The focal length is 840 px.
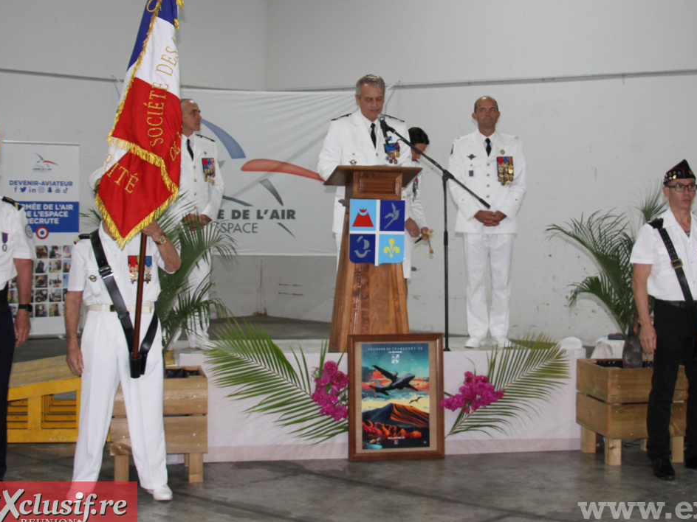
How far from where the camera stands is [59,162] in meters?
9.26

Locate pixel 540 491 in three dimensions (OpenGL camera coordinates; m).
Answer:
(1.03, -1.23, -4.51)

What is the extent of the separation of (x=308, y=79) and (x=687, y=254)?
23.5ft

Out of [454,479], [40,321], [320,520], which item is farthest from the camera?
[40,321]

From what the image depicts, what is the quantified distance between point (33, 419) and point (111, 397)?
188cm

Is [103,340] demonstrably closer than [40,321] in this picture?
Yes

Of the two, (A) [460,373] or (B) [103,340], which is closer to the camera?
(B) [103,340]

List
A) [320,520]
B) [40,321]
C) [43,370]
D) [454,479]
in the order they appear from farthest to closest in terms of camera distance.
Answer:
[40,321], [43,370], [454,479], [320,520]

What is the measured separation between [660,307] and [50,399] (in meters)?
4.04

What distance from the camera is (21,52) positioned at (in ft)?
31.7

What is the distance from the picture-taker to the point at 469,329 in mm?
6563

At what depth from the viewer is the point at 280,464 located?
17.1 ft

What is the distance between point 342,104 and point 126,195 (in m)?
5.98

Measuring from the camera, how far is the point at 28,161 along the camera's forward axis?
9.13m

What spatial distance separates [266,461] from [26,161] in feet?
17.5

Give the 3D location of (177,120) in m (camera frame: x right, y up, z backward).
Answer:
(-0.88, 0.73, -4.39)

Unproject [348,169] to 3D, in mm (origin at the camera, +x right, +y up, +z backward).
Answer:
(-1, 559, -5171)

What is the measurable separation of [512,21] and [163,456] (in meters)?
6.99

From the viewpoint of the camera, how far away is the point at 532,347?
5.47m

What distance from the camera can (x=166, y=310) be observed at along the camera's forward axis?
541 cm

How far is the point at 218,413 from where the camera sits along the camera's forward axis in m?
5.22

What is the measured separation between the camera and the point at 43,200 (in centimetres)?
923
